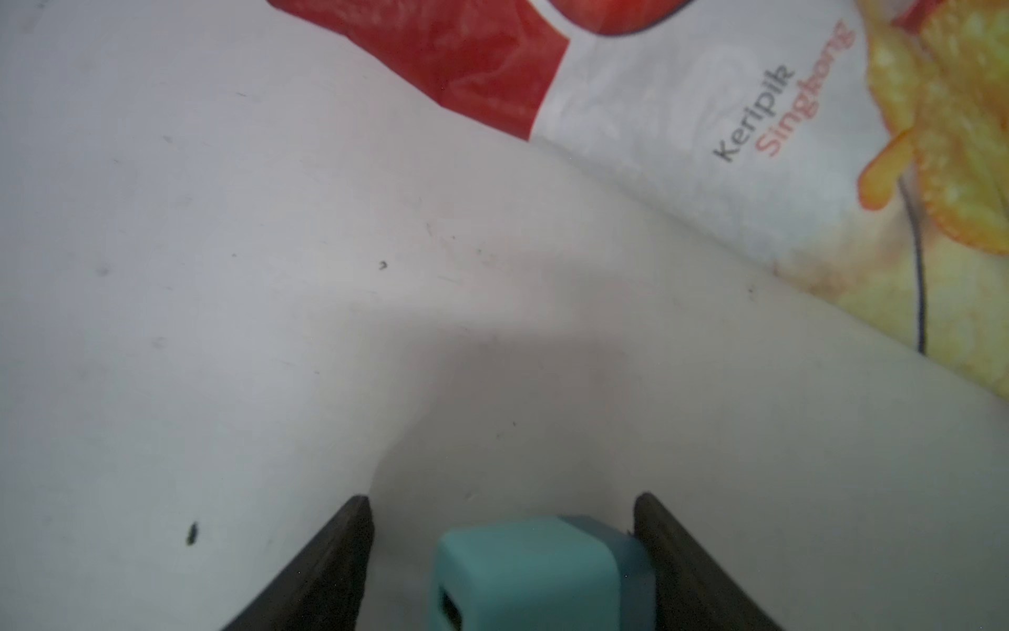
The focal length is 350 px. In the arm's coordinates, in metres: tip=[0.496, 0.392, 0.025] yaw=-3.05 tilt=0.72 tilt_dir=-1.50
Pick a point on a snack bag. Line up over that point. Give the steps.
Snack bag: at (710, 109)
Spot straight below the gripper: (498, 503)
Error right in the picture ≈ 0.053 m
Error up in the picture ≈ 0.092 m
Picture right, in the arm's axes = (cos(yaw), sin(yaw)) = (cos(-3.05), sin(-3.05)) = (-0.996, -0.091)
Picture up, in the arm's axes = (-sin(yaw), cos(yaw)) = (0.091, -0.996)
Move = error right × picture right + error up × picture up = 0.053 × (-0.996, -0.091) + 0.092 × (0.091, -0.996) = (-0.044, -0.096) m
Goal = tip + move = (0.496, 0.392) + (-0.044, -0.096) = (0.452, 0.296) m
Length of the move = √((-0.044)² + (-0.096)²) = 0.106 m
Already lined up (within 0.02 m)? 0.106 ≥ 0.02, so no
